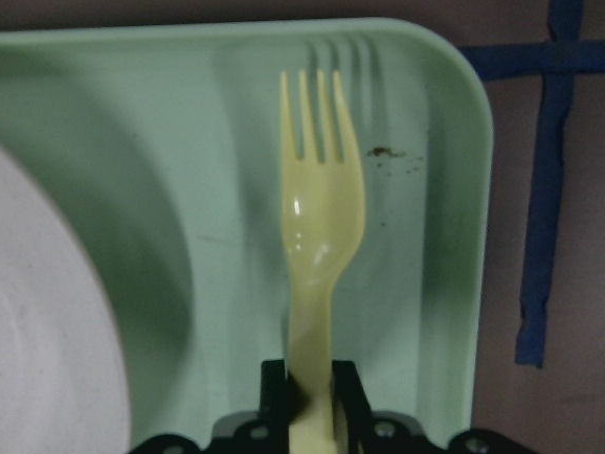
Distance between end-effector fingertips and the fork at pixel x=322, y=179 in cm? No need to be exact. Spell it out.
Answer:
Seven centimetres
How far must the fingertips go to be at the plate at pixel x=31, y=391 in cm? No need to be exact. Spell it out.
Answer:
Nine centimetres
